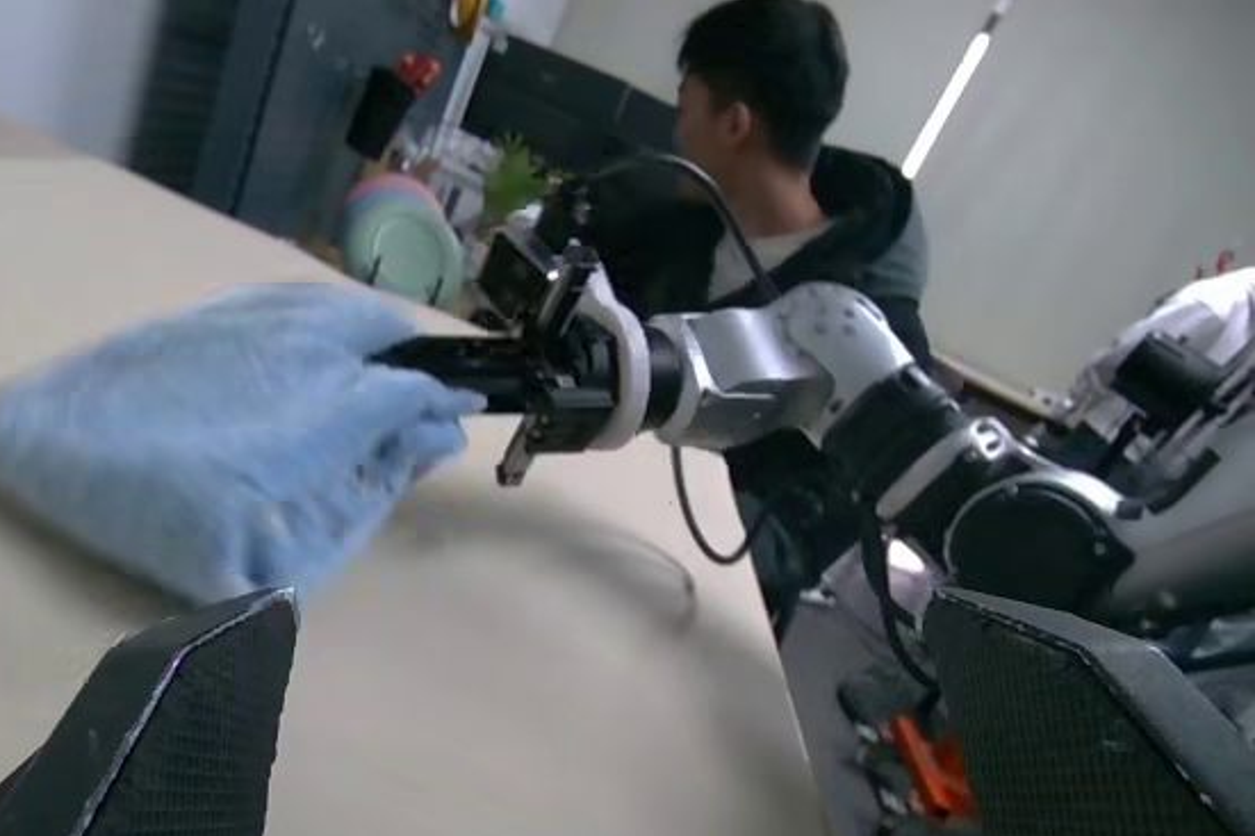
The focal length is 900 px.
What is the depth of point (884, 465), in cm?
40.1
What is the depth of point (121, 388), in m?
0.304
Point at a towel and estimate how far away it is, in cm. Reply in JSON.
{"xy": [224, 447], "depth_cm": 29.1}
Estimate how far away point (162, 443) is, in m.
0.285
